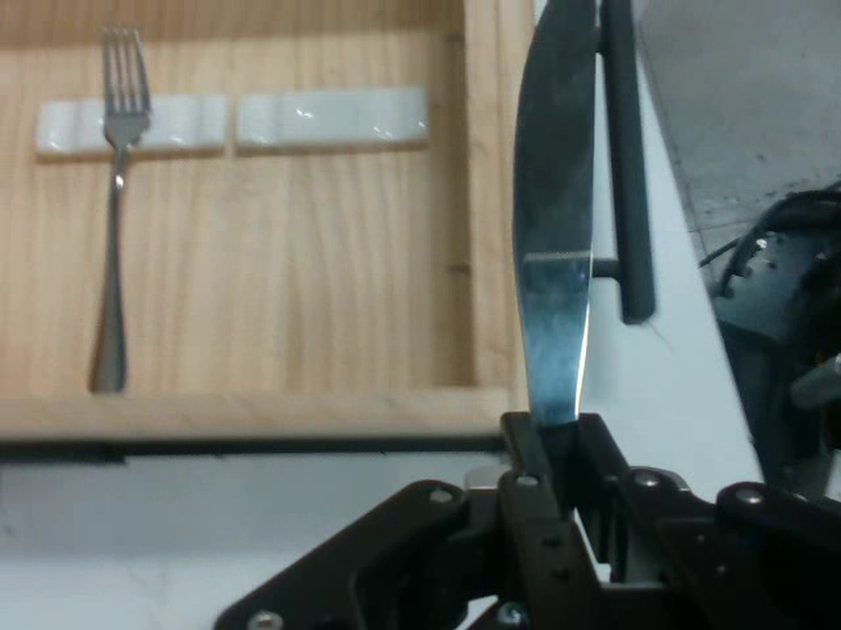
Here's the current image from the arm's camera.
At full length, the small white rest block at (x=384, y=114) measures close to 110 mm.
